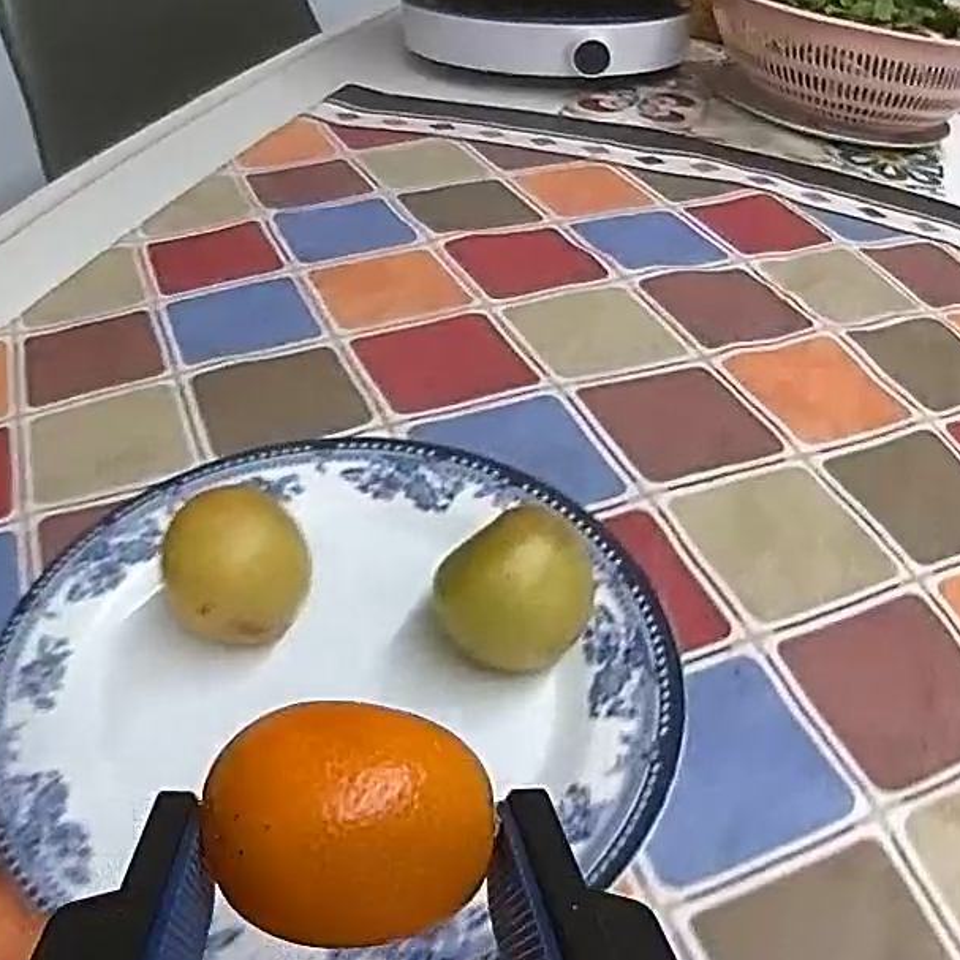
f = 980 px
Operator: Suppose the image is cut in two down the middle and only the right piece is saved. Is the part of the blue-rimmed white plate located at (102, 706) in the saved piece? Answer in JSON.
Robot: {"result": "no"}
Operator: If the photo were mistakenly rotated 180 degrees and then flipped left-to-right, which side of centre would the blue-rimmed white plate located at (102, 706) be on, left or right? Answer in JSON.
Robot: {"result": "left"}
